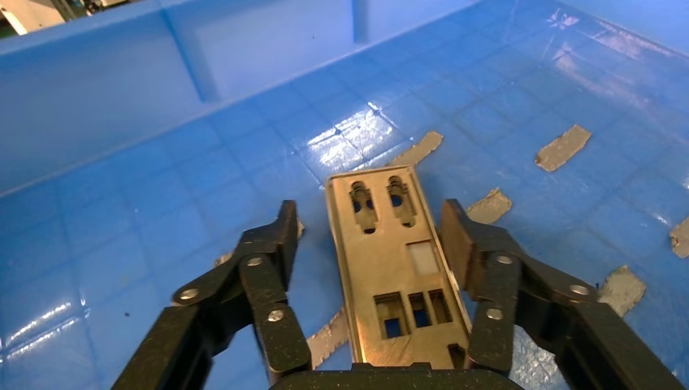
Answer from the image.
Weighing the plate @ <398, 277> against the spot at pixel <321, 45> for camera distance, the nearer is the plate @ <398, 277>.
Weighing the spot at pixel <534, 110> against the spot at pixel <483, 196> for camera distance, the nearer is the spot at pixel <483, 196>.
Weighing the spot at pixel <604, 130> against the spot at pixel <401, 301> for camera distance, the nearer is the spot at pixel <401, 301>.
